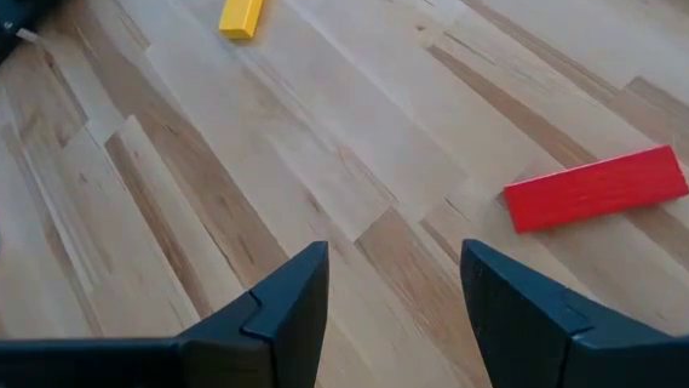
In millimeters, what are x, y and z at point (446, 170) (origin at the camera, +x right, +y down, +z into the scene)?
(69, -16, 263)

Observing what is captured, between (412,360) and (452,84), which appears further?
(452,84)

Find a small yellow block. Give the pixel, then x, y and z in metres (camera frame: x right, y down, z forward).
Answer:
[243, 3], at (-0.087, -0.166, 0.342)

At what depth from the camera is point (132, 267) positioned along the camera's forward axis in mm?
345

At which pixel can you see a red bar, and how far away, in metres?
[597,190], 0.216 metres

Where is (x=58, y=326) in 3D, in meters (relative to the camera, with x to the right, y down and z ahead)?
(-0.256, 0.119, 0.363)

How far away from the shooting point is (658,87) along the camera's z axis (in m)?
0.23

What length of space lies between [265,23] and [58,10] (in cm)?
29.5

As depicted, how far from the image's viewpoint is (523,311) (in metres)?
0.07

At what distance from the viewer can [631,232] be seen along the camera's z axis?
8.60 inches

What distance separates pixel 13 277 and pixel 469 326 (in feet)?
1.41

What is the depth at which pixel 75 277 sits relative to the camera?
1.203 ft

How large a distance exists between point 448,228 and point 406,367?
93mm

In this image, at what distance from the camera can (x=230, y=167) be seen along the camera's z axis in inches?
12.85

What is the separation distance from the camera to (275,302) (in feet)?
0.23

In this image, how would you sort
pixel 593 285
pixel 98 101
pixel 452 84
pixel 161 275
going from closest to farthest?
pixel 593 285
pixel 452 84
pixel 161 275
pixel 98 101

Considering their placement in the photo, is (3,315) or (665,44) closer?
(665,44)

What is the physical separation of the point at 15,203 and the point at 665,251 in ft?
1.85

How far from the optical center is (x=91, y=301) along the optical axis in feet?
1.16
